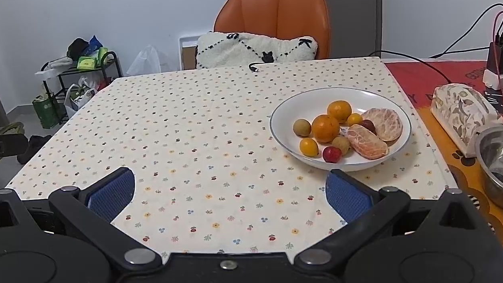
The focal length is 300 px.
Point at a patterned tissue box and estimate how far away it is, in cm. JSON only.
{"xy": [465, 111], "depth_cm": 34.4}
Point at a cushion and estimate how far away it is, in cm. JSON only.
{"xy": [247, 51], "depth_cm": 110.0}
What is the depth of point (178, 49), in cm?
208.4
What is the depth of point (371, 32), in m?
1.865
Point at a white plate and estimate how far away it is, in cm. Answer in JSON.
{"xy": [280, 131], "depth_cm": 43.6}
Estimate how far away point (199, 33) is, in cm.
202.8
